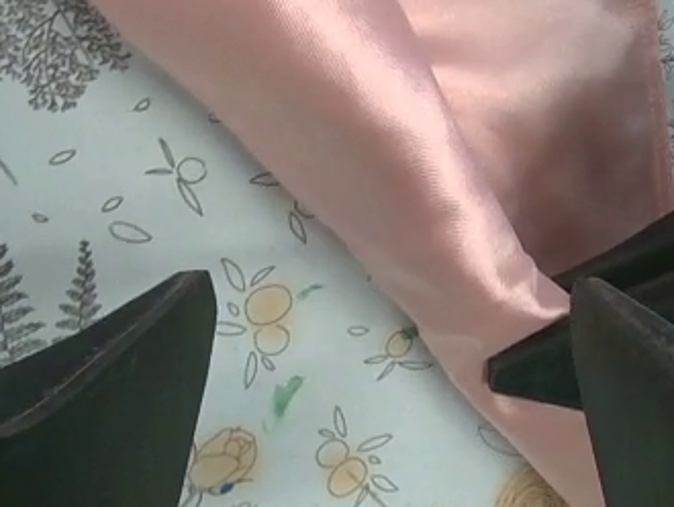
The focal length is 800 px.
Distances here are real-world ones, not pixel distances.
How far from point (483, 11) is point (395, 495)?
145mm

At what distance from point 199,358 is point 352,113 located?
0.063 metres

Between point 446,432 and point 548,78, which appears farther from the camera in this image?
point 446,432

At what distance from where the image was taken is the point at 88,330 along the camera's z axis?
11.6 centimetres

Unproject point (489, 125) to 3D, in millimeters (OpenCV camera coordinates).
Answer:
(44, -36, 225)

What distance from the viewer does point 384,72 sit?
0.173 meters

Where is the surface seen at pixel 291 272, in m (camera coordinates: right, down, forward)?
(-0.012, 0.005, 0.215)

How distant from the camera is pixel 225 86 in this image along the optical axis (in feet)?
0.581

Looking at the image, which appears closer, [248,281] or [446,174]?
[446,174]

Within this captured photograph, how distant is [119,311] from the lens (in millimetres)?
126

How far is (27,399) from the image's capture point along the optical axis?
9.1 cm

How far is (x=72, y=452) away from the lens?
91mm

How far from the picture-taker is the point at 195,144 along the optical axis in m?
0.195

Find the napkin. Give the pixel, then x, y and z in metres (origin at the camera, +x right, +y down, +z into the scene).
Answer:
(374,9), at (0.008, -0.053, 0.172)

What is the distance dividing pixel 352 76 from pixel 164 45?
41 mm

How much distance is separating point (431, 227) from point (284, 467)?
0.084 metres

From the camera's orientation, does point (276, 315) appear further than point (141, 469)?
Yes

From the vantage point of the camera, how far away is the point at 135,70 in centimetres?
18.6
